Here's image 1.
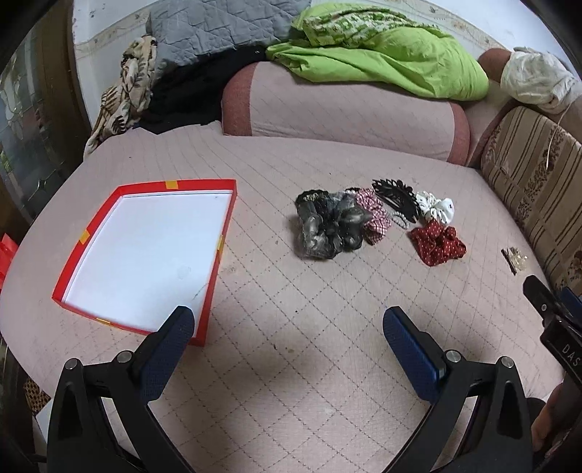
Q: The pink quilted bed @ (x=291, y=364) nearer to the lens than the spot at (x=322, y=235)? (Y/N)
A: Y.
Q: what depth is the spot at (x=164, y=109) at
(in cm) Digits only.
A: 55.5
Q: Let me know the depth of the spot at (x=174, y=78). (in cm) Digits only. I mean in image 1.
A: 51.5
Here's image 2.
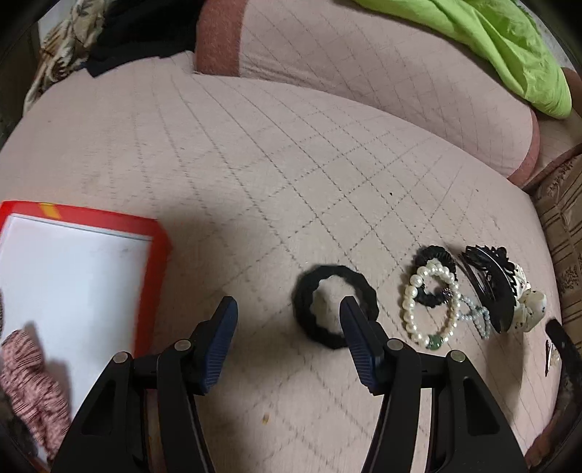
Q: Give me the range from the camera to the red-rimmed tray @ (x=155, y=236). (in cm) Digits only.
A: 11.0
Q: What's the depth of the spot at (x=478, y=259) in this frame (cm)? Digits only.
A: 15.3
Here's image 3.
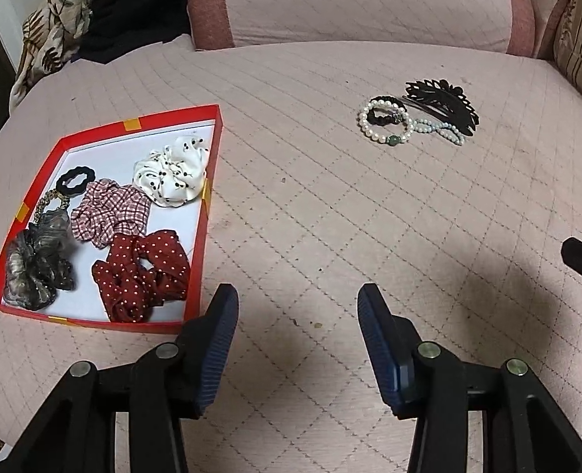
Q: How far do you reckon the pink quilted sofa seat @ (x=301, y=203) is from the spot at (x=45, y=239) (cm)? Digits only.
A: 24.9
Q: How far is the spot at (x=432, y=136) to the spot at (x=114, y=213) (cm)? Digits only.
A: 36.5
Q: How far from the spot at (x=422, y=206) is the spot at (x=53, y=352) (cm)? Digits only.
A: 38.6
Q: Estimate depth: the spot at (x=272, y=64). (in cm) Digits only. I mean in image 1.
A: 51.1
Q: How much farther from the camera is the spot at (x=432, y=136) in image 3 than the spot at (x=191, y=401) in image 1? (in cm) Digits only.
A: 16.4
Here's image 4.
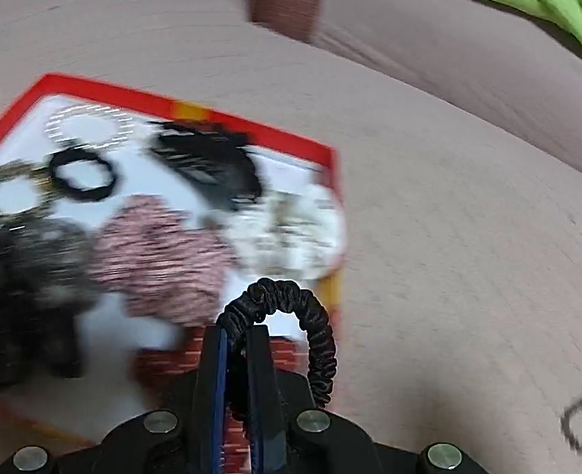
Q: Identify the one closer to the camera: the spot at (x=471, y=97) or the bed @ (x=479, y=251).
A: bed @ (x=479, y=251)
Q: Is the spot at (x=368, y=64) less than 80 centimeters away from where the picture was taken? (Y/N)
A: Y.
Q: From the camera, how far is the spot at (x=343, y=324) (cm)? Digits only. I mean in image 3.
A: 22.3
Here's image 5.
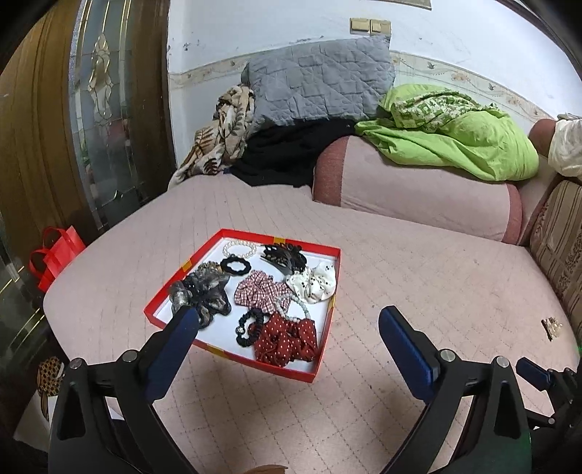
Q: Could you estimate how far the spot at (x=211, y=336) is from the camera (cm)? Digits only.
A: 28.6
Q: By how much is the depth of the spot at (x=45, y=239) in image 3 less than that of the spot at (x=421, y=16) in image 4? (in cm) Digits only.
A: 31.8
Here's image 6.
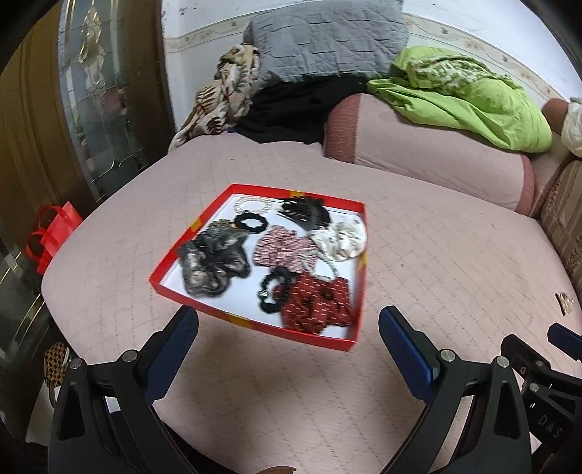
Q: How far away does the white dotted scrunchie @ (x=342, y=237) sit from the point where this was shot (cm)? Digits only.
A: 29.5
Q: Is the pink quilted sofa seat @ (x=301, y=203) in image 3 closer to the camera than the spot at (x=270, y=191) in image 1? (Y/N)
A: Y.
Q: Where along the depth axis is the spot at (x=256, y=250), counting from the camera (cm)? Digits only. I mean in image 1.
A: 30.5
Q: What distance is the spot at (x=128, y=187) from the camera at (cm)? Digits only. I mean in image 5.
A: 89.1
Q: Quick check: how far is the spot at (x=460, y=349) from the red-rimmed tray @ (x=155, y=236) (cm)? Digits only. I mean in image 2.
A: 25.2
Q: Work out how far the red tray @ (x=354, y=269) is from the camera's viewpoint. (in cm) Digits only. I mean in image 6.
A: 30.7
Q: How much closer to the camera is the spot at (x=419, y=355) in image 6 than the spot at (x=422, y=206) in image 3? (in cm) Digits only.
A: 21.2
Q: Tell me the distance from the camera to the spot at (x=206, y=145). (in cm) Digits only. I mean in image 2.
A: 18.1
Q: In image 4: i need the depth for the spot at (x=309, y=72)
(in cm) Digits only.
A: 49.5
